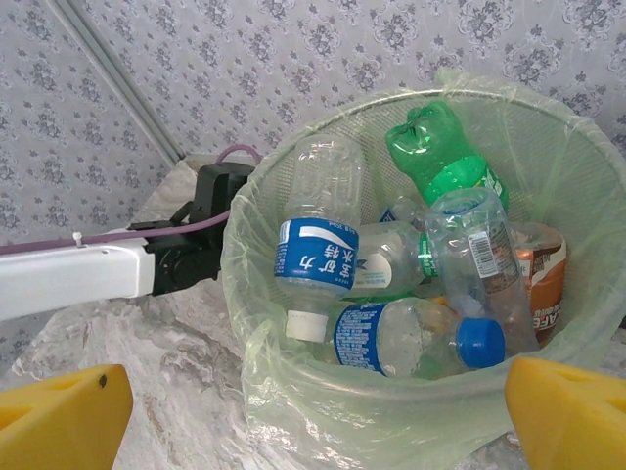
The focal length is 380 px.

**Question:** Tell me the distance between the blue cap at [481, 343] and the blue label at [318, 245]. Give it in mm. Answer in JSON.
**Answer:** {"result_mm": 125}

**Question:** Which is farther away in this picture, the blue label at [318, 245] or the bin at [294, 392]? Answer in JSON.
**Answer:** {"result": "blue label"}

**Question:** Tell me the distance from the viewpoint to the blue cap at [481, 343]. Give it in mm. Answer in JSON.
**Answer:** {"result_mm": 227}

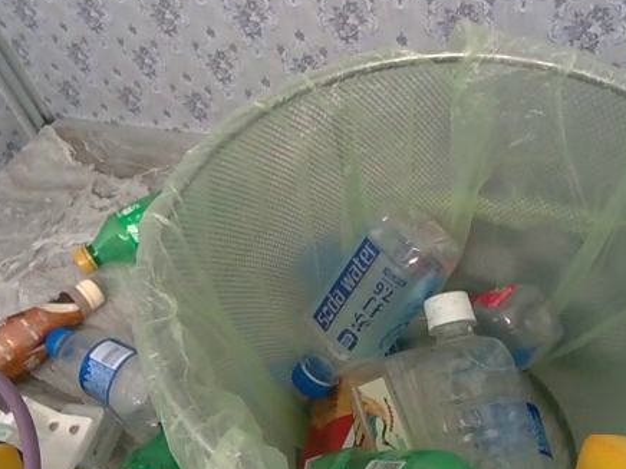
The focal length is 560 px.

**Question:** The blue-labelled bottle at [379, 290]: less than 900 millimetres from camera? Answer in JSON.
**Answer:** {"result": true}

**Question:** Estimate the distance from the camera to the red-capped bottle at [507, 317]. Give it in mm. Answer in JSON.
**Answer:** {"result_mm": 381}

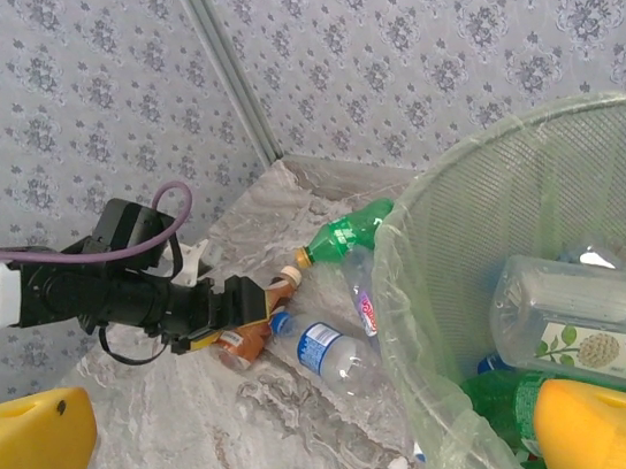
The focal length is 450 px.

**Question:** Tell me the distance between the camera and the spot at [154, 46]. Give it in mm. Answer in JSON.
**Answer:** {"result_mm": 761}

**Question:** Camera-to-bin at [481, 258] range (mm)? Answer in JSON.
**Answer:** {"result_mm": 344}

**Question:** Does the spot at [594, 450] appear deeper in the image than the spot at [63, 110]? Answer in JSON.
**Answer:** {"result": false}

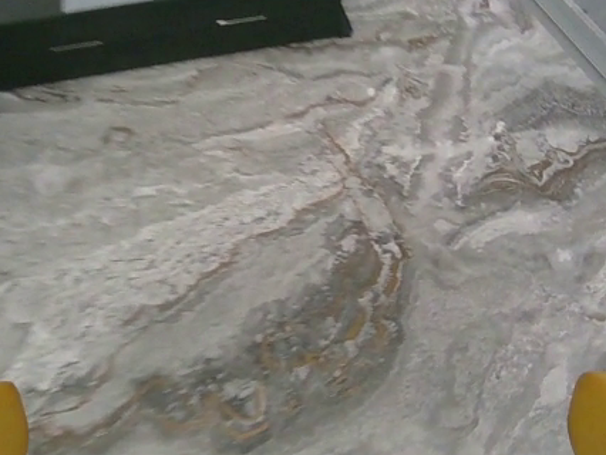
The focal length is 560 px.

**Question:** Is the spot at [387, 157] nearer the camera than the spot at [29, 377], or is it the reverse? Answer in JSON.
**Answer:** {"result": "spot at [29, 377]"}

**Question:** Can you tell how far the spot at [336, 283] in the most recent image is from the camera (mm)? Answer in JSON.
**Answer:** {"result_mm": 220}

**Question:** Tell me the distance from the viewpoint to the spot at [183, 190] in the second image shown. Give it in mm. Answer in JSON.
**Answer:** {"result_mm": 280}

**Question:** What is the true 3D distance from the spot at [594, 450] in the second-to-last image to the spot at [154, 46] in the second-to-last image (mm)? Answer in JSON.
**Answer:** {"result_mm": 836}

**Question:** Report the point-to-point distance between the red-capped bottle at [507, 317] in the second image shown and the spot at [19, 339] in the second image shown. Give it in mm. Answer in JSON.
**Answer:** {"result_mm": 446}

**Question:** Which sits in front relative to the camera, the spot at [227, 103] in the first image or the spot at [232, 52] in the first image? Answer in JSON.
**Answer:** {"result": "spot at [232, 52] in the first image"}

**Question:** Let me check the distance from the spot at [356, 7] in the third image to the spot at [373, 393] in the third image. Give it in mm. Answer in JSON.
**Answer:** {"result_mm": 518}

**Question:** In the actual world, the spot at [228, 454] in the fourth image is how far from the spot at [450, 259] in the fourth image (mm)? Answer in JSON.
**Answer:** {"result_mm": 112}

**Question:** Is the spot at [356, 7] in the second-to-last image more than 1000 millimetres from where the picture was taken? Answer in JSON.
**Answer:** {"result": false}

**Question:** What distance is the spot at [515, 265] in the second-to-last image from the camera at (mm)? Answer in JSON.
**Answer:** {"result_mm": 292}

